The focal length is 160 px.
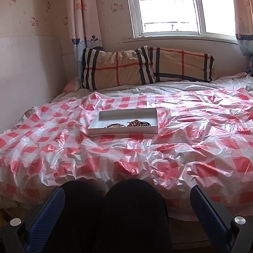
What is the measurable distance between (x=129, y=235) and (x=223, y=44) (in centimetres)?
169.4

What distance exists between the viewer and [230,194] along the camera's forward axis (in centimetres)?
30.1

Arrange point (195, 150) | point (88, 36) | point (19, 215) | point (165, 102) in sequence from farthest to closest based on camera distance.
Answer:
point (88, 36) → point (165, 102) → point (19, 215) → point (195, 150)

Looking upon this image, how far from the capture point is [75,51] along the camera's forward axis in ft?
4.21

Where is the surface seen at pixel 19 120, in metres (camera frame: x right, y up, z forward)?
(-0.766, 0.065, 0.965)

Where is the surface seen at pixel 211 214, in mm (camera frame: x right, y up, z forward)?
(51, -51, 75)

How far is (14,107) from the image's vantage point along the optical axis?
926 millimetres

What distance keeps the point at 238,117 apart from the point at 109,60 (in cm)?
109.9

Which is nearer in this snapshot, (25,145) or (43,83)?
(25,145)

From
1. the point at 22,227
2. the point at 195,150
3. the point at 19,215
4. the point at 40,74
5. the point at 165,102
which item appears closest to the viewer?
the point at 22,227

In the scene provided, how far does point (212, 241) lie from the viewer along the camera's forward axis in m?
0.07

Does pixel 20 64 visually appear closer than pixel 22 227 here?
No

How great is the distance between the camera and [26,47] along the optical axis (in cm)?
99.2

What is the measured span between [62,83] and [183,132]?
1.40m

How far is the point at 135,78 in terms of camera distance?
1310 millimetres

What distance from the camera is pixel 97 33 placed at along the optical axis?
1332 millimetres

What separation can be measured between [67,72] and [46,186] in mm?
1451

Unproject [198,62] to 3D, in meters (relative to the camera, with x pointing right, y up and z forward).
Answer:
(0.620, 0.577, 1.241)

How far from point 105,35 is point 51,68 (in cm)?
60.2

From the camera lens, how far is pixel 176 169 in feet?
1.28

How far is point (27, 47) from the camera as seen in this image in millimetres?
999

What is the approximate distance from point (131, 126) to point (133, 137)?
0.07 metres

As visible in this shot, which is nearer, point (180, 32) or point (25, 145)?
point (25, 145)
